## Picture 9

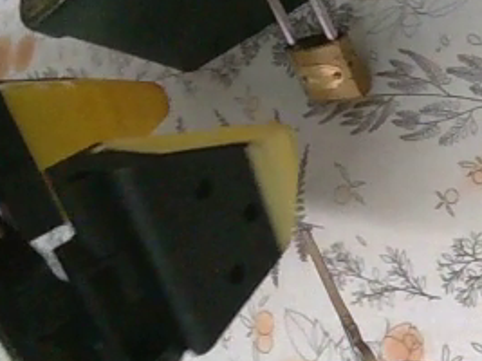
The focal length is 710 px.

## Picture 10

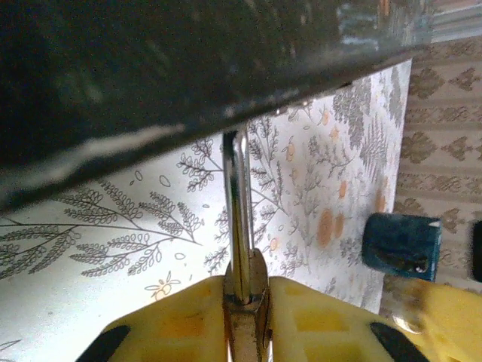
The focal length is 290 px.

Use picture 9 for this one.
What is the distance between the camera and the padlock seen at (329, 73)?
around 27.4cm

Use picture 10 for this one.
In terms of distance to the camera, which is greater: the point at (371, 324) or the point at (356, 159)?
the point at (356, 159)

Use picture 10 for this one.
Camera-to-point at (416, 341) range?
around 12.7cm

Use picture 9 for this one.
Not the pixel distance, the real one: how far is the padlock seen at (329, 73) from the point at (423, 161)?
around 5.1cm

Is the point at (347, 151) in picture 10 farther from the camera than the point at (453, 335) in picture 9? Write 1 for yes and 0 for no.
1

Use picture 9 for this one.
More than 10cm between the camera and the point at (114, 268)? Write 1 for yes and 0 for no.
1

